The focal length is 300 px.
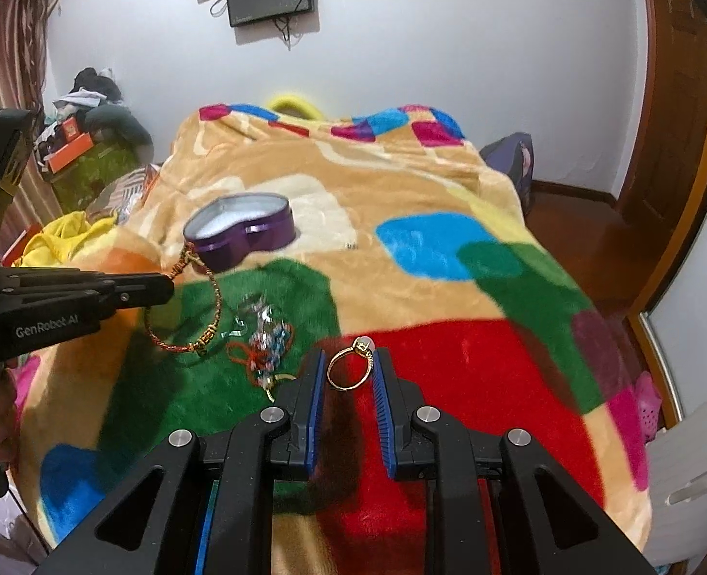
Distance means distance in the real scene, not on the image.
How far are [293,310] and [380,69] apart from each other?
141.8cm

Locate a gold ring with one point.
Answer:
[350, 365]

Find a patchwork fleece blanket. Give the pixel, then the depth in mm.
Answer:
(450, 264), 223 mm

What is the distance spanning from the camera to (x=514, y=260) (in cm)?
23.2

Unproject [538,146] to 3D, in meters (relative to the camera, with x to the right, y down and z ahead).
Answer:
(1.053, -0.787, 1.317)

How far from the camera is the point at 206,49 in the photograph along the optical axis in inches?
40.38

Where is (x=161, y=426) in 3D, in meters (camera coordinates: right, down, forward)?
(-0.103, 0.076, 0.125)

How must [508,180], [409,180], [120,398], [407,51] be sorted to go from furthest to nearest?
[407,51]
[508,180]
[409,180]
[120,398]

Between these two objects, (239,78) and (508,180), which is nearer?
(508,180)

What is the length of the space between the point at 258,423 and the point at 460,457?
2.10 inches

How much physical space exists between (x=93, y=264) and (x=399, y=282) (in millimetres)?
275

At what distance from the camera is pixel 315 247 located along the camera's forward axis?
0.834 feet

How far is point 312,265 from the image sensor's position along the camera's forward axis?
0.227m

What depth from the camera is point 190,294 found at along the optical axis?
21.4cm

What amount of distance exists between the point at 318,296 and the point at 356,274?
0.036 metres

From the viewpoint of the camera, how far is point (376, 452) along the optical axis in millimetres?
124

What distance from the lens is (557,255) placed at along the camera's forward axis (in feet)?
3.708

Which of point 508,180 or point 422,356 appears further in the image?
point 508,180

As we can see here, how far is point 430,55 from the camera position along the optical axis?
41.83 inches
